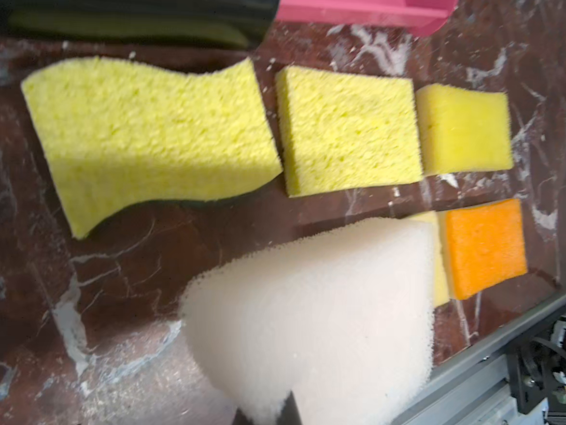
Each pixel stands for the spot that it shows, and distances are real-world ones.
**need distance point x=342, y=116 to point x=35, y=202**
Approx. 18.7 centimeters.

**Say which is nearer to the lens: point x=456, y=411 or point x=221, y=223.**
Point x=221, y=223.

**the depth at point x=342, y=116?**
Approx. 23.0 centimeters.

